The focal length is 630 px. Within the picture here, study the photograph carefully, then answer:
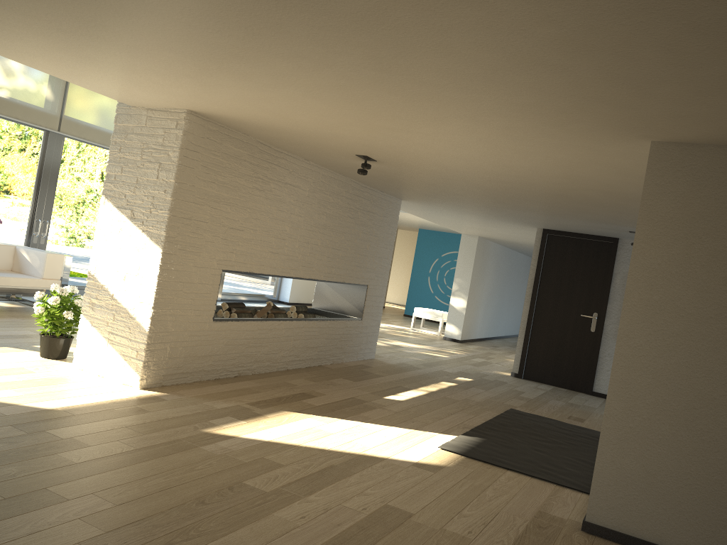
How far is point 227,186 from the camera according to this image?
15.8 ft

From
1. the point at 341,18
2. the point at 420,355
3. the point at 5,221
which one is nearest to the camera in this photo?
the point at 341,18

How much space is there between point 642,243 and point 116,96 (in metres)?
3.46

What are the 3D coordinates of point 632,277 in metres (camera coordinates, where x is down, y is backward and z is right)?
(0.07, -3.08, 1.32)

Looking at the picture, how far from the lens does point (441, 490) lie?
335cm

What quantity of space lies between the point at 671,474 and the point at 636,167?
176 centimetres

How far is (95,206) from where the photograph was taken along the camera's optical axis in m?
8.64

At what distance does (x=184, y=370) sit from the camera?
4.69 metres

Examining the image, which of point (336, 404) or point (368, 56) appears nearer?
point (368, 56)

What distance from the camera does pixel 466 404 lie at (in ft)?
18.9

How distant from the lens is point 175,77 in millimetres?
3486

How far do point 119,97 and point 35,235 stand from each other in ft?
14.3

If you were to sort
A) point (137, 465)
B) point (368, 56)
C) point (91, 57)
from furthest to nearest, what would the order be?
point (91, 57) → point (137, 465) → point (368, 56)

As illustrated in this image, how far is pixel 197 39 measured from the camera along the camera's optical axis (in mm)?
2734

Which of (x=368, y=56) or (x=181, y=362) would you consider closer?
(x=368, y=56)

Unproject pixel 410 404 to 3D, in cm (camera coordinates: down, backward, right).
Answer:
(119, -535, 39)

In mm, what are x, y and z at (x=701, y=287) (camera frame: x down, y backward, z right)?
(109, -2949, 1581)

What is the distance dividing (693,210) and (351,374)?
13.0 feet

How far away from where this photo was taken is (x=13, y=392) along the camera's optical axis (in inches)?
148

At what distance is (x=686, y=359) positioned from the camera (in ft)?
9.68

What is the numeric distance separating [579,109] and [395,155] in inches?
80.2

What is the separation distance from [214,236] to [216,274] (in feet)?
1.01

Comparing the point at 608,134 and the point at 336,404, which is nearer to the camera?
the point at 608,134
